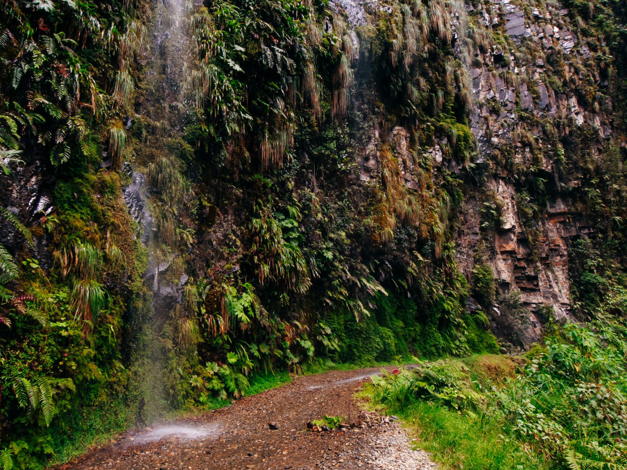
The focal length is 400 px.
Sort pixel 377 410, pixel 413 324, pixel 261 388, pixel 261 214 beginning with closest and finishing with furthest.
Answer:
1. pixel 377 410
2. pixel 261 388
3. pixel 261 214
4. pixel 413 324

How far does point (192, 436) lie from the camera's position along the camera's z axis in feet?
18.1

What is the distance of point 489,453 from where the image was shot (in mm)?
4220

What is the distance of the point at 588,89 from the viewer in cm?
2665

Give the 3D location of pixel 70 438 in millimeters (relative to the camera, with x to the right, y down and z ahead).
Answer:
(-3230, 2695, 4823)

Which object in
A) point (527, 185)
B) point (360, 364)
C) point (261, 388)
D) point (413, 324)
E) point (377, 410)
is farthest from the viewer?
point (527, 185)

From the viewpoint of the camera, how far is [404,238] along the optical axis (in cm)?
1506

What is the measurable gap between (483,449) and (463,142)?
16.5 meters

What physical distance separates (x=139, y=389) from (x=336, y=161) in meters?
9.54

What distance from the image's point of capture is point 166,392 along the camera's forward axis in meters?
6.55

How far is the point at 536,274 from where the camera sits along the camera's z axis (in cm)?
2080

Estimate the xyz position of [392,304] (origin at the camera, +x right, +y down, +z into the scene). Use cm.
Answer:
(271, 253, 1440)

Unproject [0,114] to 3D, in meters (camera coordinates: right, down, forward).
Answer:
(-4.25, -1.63, 5.02)

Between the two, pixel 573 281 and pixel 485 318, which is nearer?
pixel 485 318

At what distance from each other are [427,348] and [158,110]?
1208cm

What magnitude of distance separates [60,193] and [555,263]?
23.5 meters

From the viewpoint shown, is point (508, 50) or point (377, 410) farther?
point (508, 50)

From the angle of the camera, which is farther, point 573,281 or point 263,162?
point 573,281

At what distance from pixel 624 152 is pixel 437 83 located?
17290 mm

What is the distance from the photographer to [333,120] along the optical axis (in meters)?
13.4

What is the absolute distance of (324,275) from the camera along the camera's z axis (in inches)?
468

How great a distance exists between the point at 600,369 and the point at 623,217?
23796 mm

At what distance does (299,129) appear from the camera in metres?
12.2
